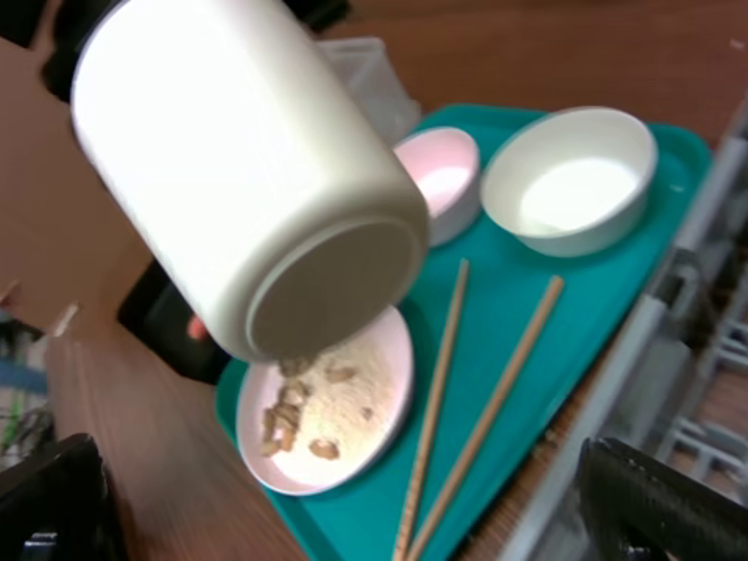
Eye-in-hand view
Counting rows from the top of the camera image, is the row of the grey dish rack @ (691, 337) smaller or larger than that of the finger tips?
smaller
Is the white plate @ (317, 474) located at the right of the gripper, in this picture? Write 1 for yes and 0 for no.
0
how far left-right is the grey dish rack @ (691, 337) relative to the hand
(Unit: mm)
right: 188
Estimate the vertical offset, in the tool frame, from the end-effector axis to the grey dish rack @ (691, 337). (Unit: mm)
down: 70
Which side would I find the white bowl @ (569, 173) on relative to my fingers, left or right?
right
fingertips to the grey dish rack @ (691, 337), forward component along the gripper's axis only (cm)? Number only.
16.3
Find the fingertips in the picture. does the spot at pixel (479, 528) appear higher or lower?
lower
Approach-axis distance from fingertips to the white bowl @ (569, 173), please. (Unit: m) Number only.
0.300
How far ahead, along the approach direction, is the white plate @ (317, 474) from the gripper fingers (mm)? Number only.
229
